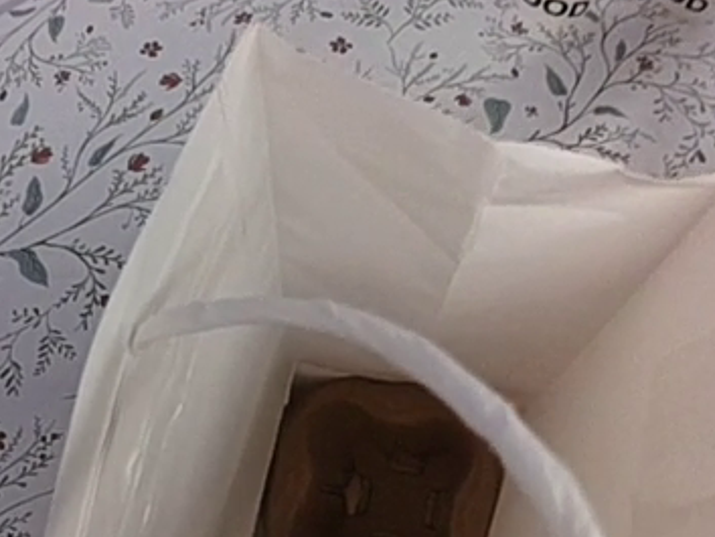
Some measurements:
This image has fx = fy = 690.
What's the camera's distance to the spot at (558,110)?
about 479 millimetres

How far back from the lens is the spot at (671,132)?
about 479 millimetres

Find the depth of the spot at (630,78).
about 502 millimetres

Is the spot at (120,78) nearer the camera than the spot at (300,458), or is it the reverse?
the spot at (300,458)

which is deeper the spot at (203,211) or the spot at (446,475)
the spot at (446,475)

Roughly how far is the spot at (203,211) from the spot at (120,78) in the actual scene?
about 399 millimetres

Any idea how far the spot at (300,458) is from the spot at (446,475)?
about 71 millimetres

